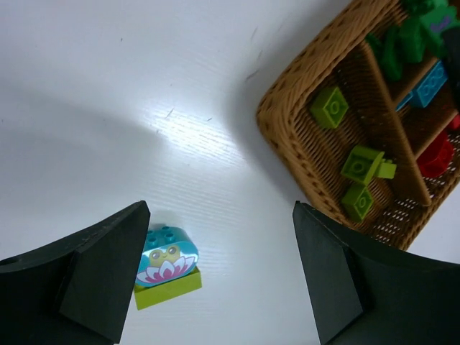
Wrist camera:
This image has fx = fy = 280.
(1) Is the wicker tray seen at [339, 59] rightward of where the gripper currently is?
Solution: Yes.
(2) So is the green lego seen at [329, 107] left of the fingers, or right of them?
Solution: Right.
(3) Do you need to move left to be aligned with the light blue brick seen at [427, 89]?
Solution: No.
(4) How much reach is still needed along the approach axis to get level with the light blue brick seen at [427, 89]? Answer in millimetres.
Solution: ~234mm.
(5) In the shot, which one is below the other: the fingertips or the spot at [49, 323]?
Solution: The spot at [49, 323].
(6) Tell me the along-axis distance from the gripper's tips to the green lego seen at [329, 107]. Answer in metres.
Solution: ~0.161m.
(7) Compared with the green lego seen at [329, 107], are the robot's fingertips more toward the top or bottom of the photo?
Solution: Bottom.
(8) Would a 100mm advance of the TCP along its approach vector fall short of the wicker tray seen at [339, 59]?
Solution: Yes.
